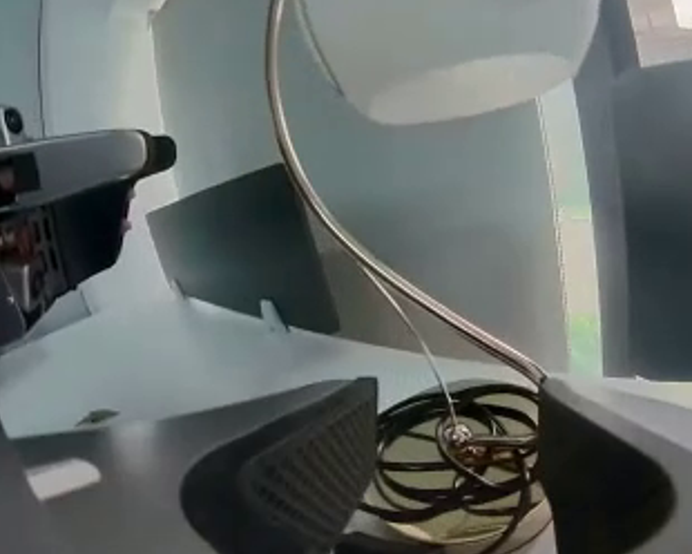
From where the picture was taken, the coil near (443, 512) is about 18cm away.
Point (311, 121) sits 60cm from the camera.
Relative to point (425, 139), point (193, 211) is further back by 21cm.
Ranking point (666, 485) and point (644, 213) by depth, the farther comes out as point (644, 213).
The distance of the coil near (443, 512) from point (666, 485) is about 17cm.
